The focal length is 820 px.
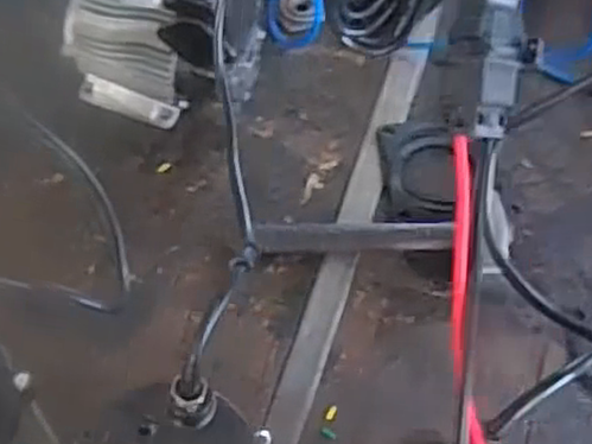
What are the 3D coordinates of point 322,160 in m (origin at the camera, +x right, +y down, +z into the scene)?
(0.026, -0.065, 0.933)

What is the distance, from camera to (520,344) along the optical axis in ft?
2.693

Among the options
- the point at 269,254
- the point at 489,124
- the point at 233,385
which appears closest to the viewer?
the point at 489,124

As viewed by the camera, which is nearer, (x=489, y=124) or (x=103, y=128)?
(x=489, y=124)

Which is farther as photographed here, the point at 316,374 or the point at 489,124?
the point at 316,374

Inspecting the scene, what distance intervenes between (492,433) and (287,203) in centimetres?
49.0

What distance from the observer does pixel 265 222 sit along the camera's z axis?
878 millimetres

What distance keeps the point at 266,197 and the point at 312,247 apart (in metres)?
0.080

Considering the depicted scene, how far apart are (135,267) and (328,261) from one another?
7.75 inches

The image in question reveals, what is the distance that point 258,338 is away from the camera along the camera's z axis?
31.61 inches

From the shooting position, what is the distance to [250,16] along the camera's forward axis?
0.875 m

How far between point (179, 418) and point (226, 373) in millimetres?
290

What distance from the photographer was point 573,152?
0.957 metres

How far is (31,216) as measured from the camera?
0.870 metres

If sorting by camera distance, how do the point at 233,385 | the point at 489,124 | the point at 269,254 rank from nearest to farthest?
the point at 489,124
the point at 233,385
the point at 269,254

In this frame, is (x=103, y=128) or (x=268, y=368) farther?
(x=103, y=128)

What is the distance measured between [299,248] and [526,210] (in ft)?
0.791

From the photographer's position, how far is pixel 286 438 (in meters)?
0.752

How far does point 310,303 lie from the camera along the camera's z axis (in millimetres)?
830

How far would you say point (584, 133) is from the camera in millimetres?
981

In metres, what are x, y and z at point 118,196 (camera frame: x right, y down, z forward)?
(-0.192, -0.028, 0.880)

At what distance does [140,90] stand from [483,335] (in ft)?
1.476

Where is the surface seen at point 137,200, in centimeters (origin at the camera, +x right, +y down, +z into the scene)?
(-17.1, -2.4, 88.0)
